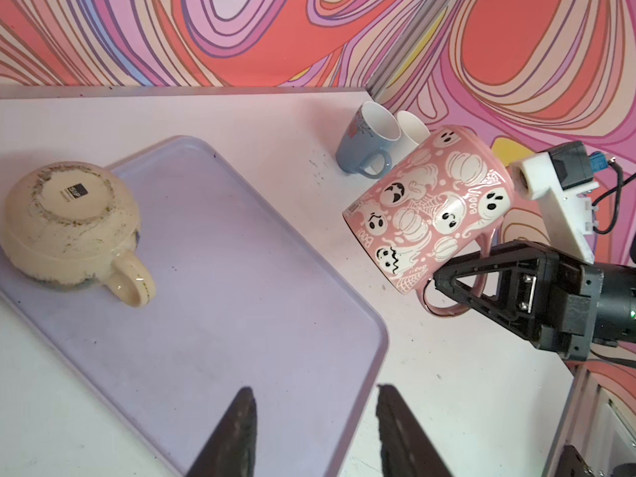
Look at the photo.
Q: If you average the pixel positions of the cream mug located at x=71, y=217 and the pink ghost-print mug located at x=438, y=204, is the result to the right or left of the cream mug located at x=71, y=217?
A: right
Q: Suppose I flip the picture like a mirror. Where does the pink ghost-print mug located at x=438, y=204 land relative to the cream mug located at x=71, y=217: right or left?
A: left
